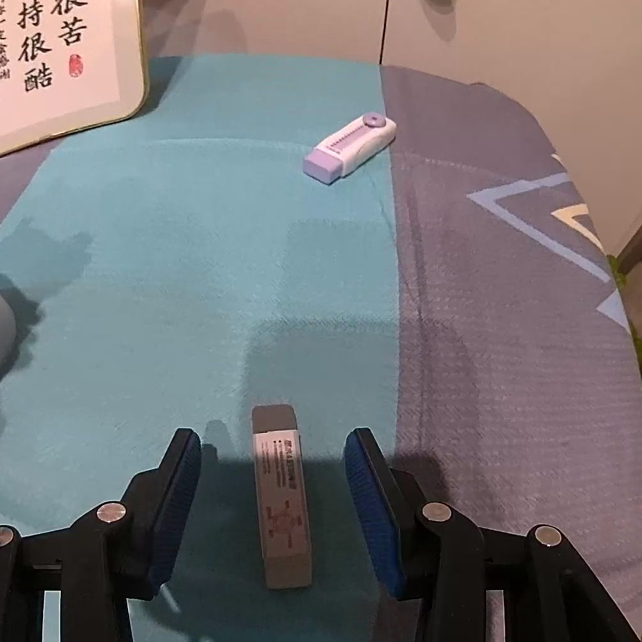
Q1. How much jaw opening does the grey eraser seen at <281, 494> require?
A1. About 1.6 centimetres

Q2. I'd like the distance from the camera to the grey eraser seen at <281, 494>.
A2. About 12.2 centimetres

